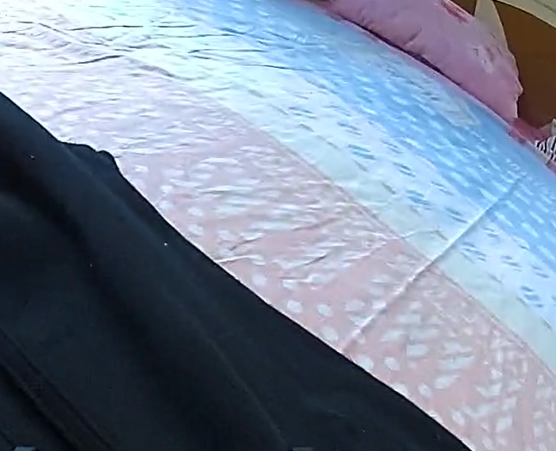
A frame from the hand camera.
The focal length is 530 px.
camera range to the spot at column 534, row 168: 1.09 m
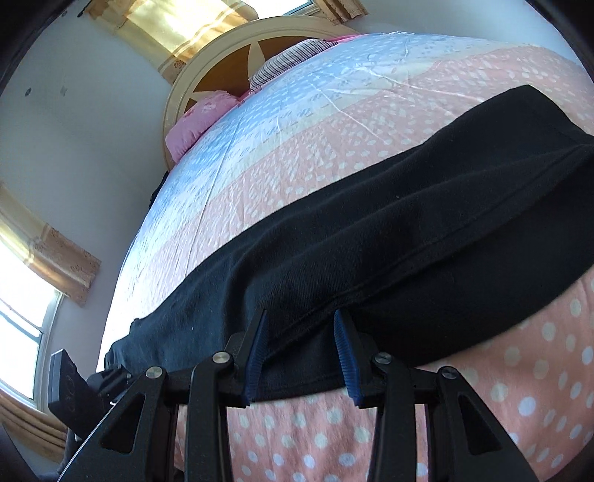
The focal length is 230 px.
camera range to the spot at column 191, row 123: 1.17 m
